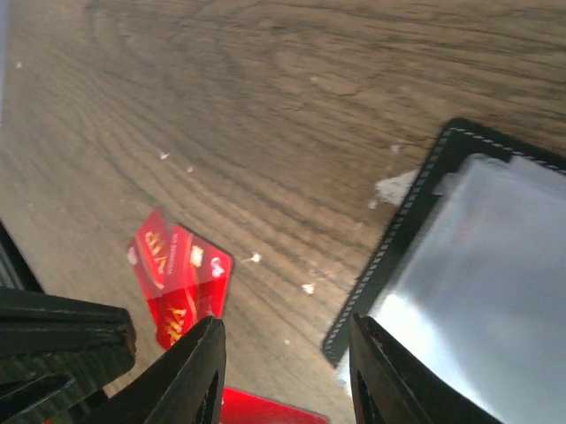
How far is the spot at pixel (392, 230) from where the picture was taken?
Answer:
Around 13 centimetres.
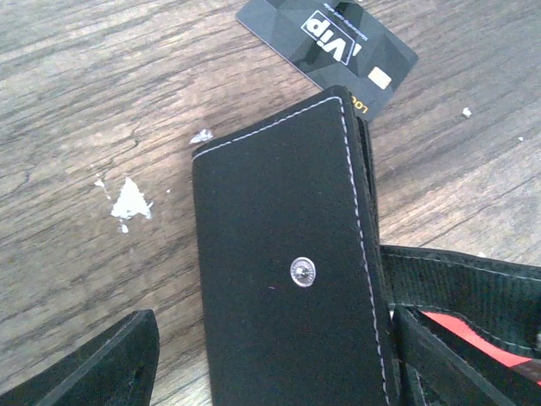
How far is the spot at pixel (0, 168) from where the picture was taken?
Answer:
Around 14 centimetres.
